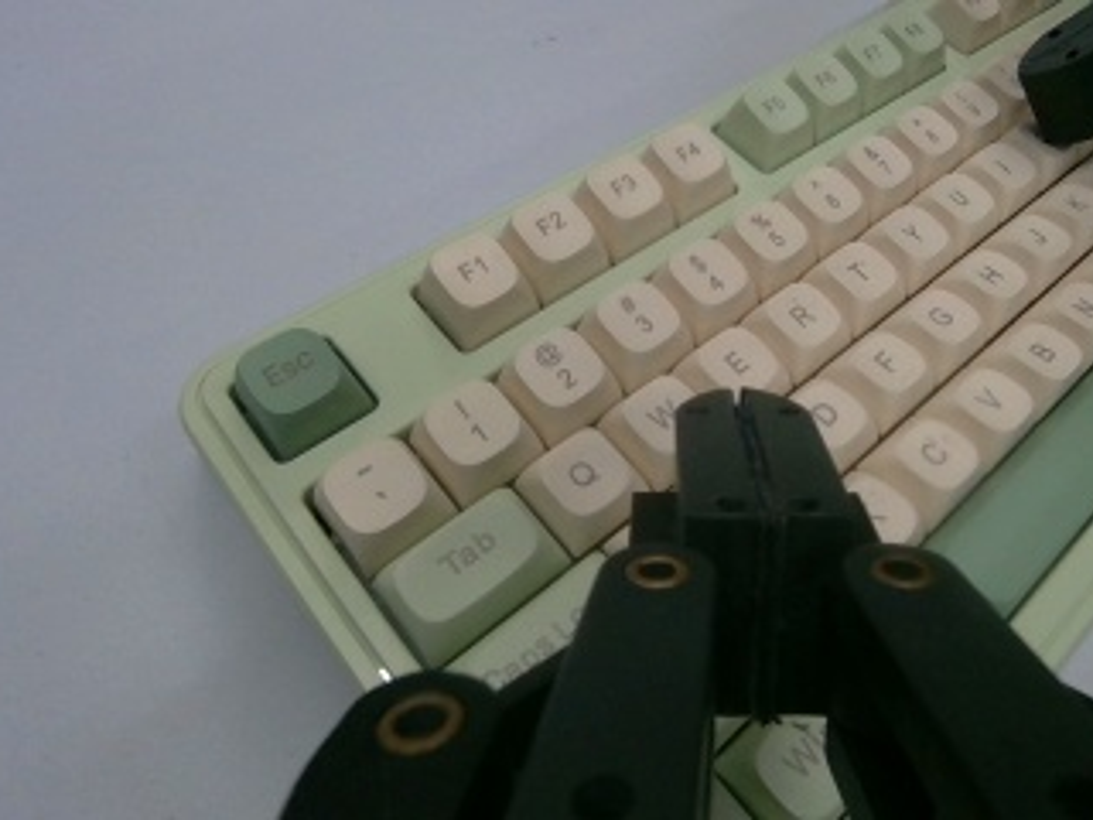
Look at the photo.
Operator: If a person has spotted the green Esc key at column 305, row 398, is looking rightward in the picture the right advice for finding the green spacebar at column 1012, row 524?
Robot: Yes.
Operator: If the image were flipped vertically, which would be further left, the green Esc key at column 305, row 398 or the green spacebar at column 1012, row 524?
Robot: The green Esc key.
